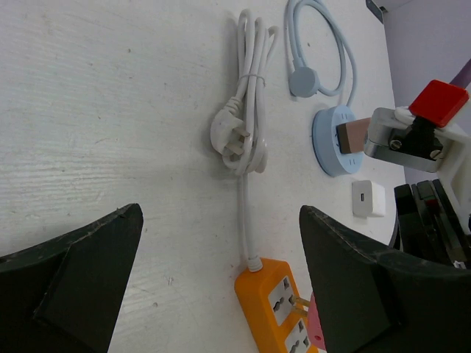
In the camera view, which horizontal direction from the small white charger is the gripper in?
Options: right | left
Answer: left
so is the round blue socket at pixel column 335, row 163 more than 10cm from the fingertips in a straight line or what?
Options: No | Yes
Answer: Yes
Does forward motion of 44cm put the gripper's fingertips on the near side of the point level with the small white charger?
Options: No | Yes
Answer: No
